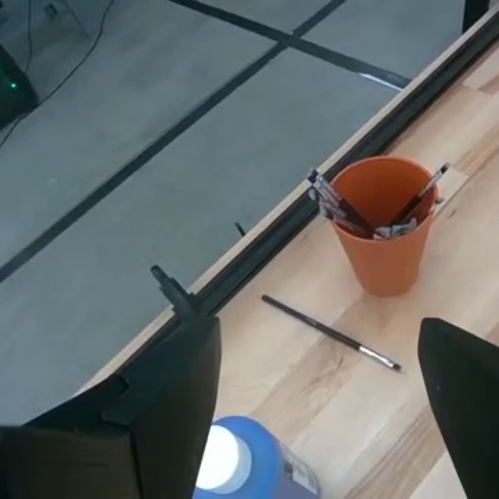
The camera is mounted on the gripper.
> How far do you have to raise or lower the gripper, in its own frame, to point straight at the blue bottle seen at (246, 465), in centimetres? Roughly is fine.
11 down
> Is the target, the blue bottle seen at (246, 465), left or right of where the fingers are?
left
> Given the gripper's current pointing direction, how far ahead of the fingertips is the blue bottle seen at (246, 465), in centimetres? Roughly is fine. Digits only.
6
